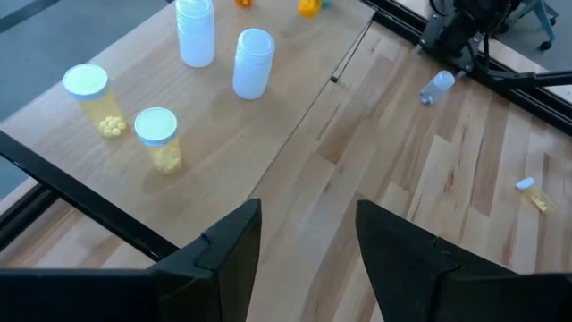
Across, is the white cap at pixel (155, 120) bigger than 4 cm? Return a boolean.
false

